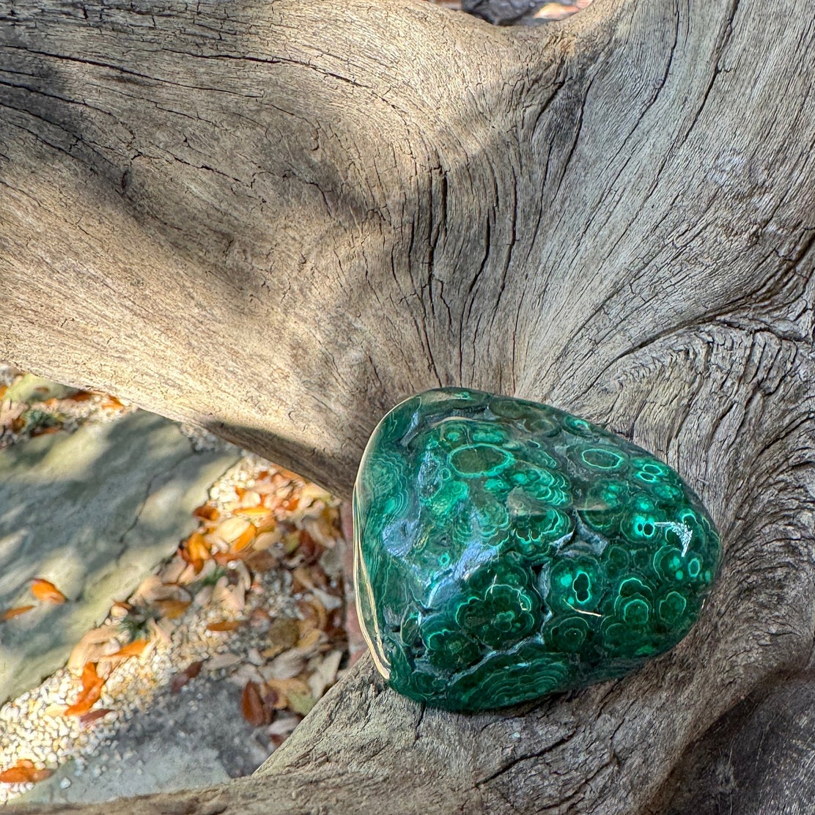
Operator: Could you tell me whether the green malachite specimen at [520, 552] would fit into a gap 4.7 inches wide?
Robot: Yes
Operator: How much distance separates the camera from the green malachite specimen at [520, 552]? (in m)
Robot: 0.374 meters.
